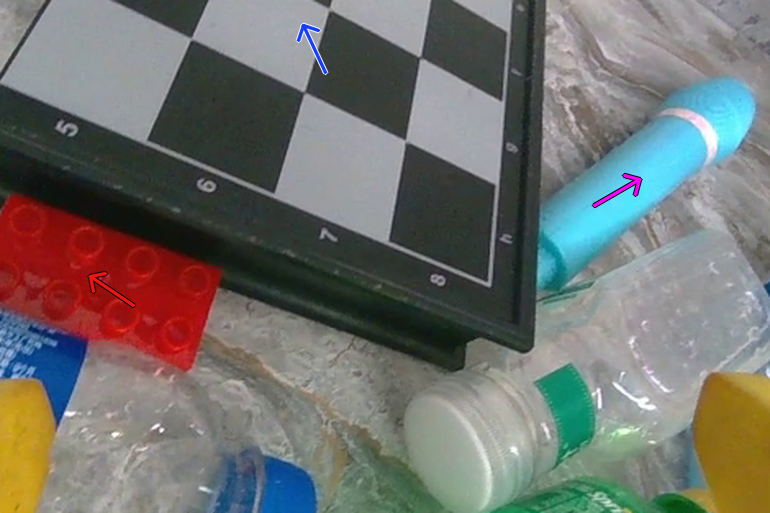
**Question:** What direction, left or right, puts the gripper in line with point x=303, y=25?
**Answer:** left

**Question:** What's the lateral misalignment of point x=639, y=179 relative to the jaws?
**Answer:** right: 12.5 centimeters

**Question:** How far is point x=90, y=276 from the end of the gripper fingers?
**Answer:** 11.4 centimeters

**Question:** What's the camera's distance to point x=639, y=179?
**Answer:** 29.6 centimeters

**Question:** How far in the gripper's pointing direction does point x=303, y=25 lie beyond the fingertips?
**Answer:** 15.6 centimeters

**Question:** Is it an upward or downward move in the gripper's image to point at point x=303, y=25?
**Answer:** up

